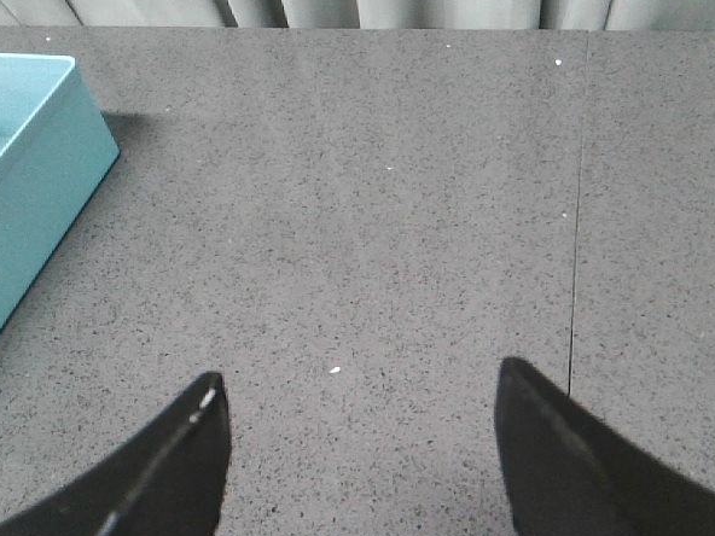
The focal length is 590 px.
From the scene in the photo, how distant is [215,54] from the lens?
646mm

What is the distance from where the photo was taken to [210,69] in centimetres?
63.3

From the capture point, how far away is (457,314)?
423mm

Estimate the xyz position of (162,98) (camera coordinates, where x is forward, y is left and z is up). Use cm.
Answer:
(61.7, 20.3, 17.7)

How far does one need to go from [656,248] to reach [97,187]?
47.6 centimetres

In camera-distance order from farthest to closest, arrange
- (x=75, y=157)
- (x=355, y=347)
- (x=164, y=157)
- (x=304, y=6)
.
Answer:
(x=304, y=6)
(x=164, y=157)
(x=75, y=157)
(x=355, y=347)

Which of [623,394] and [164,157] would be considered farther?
[164,157]

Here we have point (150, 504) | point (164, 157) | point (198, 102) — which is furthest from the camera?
point (198, 102)

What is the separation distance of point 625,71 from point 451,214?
22.1 cm

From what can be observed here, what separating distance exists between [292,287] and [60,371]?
18.1 centimetres

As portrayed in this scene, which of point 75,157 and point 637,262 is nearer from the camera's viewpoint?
point 637,262

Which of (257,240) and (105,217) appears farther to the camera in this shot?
(105,217)

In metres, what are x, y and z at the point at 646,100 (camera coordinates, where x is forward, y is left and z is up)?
(0.511, -0.249, 0.144)

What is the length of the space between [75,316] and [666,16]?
595mm

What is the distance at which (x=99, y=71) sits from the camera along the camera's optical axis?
2.162 ft

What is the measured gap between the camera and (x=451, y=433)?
1.232 ft

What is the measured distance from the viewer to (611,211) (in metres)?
0.452

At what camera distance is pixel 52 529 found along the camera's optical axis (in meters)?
0.066

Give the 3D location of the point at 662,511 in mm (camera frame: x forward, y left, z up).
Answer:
(66, -33, -26)

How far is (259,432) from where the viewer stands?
0.395m

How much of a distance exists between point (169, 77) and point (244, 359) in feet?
1.180

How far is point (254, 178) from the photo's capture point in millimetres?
530

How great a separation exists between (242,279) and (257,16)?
0.362 m
